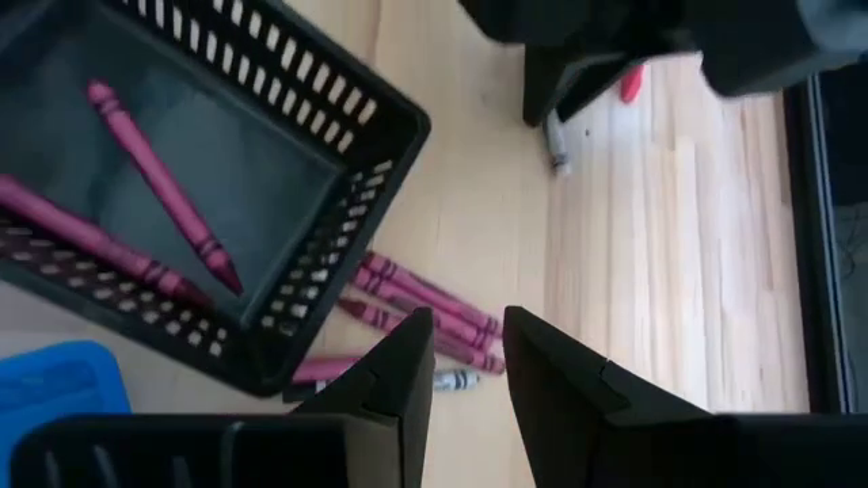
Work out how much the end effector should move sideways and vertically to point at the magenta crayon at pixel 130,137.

Left: 12.4 cm, up: 3.7 cm

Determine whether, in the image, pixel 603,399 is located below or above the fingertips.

Below

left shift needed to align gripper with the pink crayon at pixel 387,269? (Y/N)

Y

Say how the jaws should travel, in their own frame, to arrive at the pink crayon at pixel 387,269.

Left: 3.2 cm, down: 2.4 cm, forward: 8.8 cm

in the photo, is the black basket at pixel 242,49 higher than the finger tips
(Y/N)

Y

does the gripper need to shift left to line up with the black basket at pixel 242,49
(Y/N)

Y

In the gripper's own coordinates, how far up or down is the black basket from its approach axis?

Up: 6.8 cm

